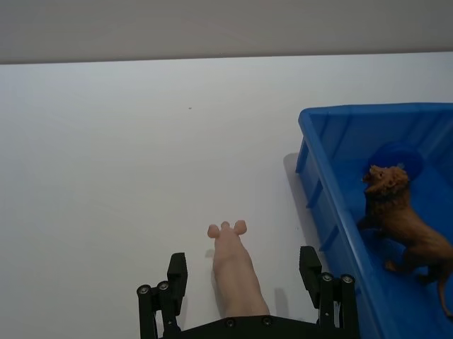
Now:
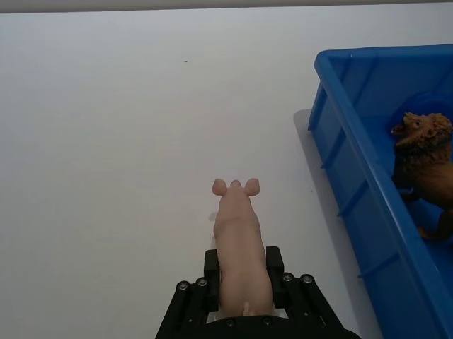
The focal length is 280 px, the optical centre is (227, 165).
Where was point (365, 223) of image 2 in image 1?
[340, 259]
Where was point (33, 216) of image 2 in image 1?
[56, 250]
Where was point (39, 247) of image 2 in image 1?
[61, 278]
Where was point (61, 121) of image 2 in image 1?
[80, 164]
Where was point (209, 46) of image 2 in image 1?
[209, 93]
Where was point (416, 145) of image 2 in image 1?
[380, 192]
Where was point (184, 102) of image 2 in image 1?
[187, 146]
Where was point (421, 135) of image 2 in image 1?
[383, 185]
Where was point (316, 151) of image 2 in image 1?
[302, 191]
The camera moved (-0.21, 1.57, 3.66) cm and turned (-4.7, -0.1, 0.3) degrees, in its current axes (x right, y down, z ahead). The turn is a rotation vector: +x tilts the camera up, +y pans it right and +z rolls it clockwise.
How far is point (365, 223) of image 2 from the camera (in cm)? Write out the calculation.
In image 1: (340, 259)
Lens distortion: small
Without the rotation = (340, 259) rotated by (4.7, 0.1, -0.3) degrees = (338, 234)
Shift in x = 338 - 365 = -27 px
Pixels from centre = 338 - 227 = 111 px
Depth = (focal length × move right - pixels from centre × move ahead) / shift = (280 × (-0.21) - 111 × 3.66) / (-27) = (-58.8 - 406.26) / (-27) = -465.06 / (-27) = 17.2 cm
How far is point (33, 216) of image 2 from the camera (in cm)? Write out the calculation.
In image 1: (56, 250)
Lens distortion: small
Without the rotation = (56, 250) rotated by (4.7, 0.1, -0.3) degrees = (61, 226)
Shift in x = 61 - 33 = 28 px
Pixels from centre = 61 - 227 = -166 px
Depth = (focal length × move right - pixels from centre × move ahead) / shift = (280 × (-0.21) - (-166) × 3.66) / 28 = (-58.8 - (-607.56)) / 28 = 548.76 / 28 = 19.6 cm
